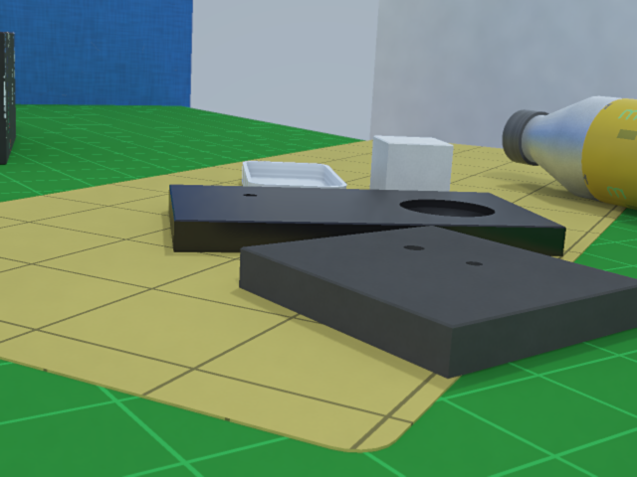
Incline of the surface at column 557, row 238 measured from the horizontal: 90°
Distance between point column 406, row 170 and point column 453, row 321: 8.0 in
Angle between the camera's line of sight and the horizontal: 12°
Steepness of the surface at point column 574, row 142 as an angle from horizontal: 81°
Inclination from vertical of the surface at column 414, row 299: 90°
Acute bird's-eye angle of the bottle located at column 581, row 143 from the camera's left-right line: 58°
